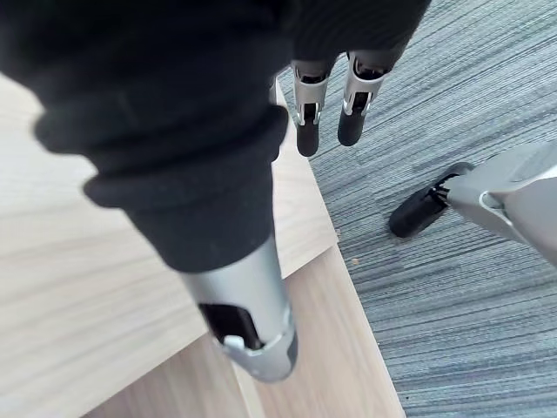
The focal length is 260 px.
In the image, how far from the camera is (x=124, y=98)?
0.130ft

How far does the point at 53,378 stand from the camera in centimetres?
10.7

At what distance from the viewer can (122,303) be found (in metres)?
0.142

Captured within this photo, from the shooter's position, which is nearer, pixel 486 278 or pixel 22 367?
pixel 22 367

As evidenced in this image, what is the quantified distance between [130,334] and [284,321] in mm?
106

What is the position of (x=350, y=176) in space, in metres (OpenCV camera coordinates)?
(0.189, -0.101, 0.626)

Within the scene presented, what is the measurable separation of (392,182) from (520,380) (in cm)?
46.3

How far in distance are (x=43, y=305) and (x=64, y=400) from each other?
4.0 cm

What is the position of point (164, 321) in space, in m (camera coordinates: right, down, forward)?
(-0.063, 0.061, 0.157)

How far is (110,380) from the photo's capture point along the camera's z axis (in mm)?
124

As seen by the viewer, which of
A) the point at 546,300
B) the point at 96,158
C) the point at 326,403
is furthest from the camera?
the point at 326,403

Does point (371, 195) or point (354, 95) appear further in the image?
point (371, 195)

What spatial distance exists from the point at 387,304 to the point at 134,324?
59.3cm

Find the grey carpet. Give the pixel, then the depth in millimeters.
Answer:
(452, 104), 529 millimeters

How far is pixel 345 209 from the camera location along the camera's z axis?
2.082ft

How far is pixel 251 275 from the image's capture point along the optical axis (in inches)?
2.36

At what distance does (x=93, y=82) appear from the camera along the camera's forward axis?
3.9 cm

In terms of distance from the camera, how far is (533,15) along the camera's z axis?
45.9 cm
